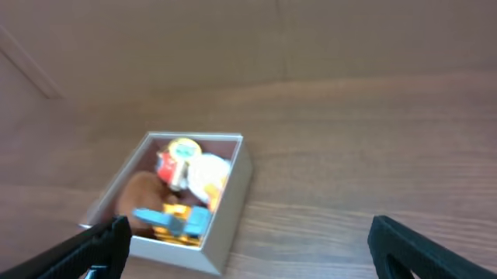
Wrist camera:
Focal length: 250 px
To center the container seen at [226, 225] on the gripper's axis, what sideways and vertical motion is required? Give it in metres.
0.030 m left, 0.191 m down
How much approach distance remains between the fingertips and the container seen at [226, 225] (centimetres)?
20.2 cm
